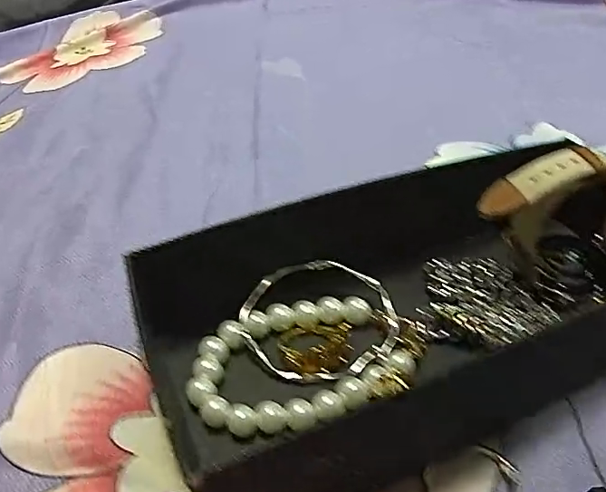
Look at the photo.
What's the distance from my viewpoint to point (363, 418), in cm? 12.8 cm
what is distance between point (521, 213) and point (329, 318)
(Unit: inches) 3.2 in
